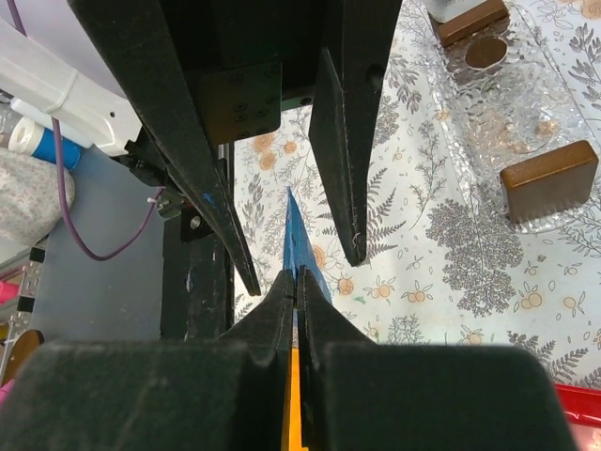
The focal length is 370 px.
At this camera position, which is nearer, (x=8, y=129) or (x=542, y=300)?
(x=542, y=300)

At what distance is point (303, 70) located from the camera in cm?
15.3

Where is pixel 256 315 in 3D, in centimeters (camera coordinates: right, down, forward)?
(-1.1, 2.2, 9.6)

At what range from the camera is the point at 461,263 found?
35.0cm

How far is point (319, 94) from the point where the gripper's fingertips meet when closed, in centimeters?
7.5

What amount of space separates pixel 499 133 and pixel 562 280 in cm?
14.6

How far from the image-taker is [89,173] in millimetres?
816

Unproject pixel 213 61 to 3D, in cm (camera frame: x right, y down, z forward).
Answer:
(-3.0, -5.8, 12.7)

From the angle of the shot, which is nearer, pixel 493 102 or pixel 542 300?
pixel 542 300

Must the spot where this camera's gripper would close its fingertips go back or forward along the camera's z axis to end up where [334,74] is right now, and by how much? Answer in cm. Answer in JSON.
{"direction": "back", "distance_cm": 1.9}

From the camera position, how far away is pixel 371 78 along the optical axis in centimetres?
13.0

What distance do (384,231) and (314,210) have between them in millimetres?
97

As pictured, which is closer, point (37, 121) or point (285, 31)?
point (285, 31)

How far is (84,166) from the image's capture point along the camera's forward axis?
33.01 inches

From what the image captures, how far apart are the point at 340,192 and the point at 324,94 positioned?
40mm

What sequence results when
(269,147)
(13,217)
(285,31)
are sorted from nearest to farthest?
1. (285,31)
2. (269,147)
3. (13,217)

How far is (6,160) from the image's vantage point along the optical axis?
29.10 inches

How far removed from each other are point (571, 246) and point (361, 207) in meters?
0.26

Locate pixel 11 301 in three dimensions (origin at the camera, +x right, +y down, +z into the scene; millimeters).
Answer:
(-622, 154, 784)

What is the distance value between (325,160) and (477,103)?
0.23 meters

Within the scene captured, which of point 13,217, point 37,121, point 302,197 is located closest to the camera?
point 302,197

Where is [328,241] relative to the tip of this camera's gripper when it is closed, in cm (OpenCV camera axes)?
(3.3, -0.6, 28.5)

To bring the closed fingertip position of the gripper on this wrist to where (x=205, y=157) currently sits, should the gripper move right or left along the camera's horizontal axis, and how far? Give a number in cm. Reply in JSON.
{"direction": "left", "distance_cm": 3.2}

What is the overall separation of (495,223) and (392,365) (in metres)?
0.36

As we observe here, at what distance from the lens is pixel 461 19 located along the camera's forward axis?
0.34 m

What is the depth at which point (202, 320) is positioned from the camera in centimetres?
48.7

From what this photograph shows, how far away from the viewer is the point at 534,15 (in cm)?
39.9
